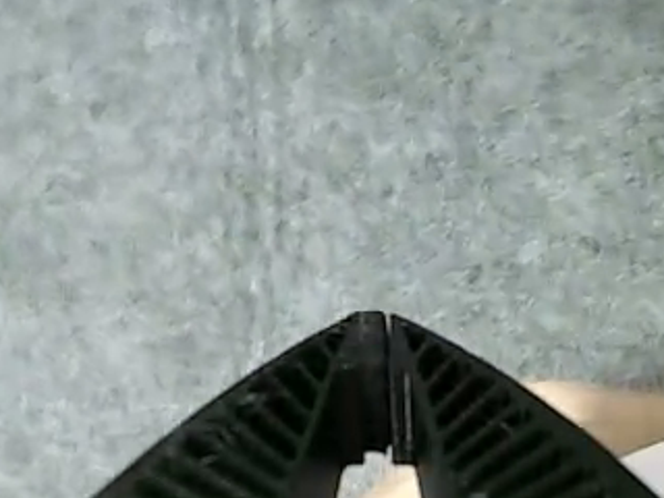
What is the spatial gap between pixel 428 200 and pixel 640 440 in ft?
0.251

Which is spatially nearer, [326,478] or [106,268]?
[326,478]

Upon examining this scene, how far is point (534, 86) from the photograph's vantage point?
19.8 centimetres

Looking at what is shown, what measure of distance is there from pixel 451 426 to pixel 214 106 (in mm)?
127

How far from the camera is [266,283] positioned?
0.227m

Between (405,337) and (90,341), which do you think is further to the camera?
(90,341)

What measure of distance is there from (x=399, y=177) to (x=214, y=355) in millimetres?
66

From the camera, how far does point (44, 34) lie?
21.7 cm

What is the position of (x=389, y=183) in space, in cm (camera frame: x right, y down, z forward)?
(1.3, -1.5, 21.2)

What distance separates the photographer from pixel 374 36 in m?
0.202

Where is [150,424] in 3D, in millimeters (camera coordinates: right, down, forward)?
(-45, 44, 247)

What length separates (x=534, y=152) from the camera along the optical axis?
0.203 meters

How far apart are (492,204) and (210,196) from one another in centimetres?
6.6

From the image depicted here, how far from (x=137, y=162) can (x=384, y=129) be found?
59 millimetres

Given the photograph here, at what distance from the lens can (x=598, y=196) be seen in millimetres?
203

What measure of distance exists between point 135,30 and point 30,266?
65 millimetres

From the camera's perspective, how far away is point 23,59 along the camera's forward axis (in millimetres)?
220

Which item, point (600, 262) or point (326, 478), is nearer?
point (326, 478)

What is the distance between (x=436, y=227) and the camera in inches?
8.38

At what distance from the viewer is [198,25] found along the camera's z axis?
0.687 feet

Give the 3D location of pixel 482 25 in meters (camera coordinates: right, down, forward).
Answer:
(0.032, -0.048, 0.196)
